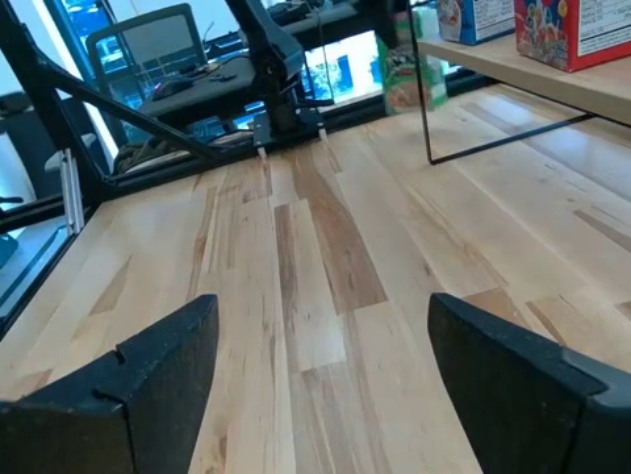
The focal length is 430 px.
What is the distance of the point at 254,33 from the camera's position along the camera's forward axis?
2.133 feet

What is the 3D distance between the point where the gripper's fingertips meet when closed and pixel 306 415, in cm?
19.2

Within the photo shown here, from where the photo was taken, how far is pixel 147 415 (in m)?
0.064

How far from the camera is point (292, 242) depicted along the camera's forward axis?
46.3 cm

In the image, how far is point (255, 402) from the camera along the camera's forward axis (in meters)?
0.294

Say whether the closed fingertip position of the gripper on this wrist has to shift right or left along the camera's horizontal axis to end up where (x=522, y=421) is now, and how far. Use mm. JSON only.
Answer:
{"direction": "right", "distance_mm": 31}

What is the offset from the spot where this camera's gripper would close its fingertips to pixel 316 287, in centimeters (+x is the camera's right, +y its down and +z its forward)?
(-0.3, 2.7, 27.8)

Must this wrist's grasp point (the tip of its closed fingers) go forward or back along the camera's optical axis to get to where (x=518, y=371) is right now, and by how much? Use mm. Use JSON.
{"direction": "back", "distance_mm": 38}

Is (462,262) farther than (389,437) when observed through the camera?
Yes

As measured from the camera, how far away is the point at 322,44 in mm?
1074

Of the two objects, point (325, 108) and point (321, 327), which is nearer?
point (321, 327)

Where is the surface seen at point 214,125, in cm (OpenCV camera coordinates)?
(-26.3, -28.9, 109.4)

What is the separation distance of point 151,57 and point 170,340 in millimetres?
1886

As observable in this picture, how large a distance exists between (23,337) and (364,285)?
1.216 ft

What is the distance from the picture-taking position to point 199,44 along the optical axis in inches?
66.39

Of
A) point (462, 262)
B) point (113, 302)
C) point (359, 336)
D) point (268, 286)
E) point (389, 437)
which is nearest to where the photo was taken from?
point (389, 437)

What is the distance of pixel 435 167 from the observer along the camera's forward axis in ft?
1.738

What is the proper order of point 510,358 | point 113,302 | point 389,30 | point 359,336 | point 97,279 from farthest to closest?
1. point 389,30
2. point 97,279
3. point 113,302
4. point 359,336
5. point 510,358

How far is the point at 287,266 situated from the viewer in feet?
1.398

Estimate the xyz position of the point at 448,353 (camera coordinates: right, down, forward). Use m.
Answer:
(0.029, 0.026, 0.096)

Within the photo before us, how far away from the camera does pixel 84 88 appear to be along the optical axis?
25.86 inches

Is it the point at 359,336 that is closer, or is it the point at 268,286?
the point at 359,336

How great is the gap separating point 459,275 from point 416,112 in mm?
435

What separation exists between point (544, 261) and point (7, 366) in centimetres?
50.2

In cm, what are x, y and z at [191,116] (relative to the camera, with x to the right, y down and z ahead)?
(-32.0, -30.8, 107.2)

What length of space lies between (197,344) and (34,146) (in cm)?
378.0

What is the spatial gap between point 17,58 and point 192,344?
0.744m
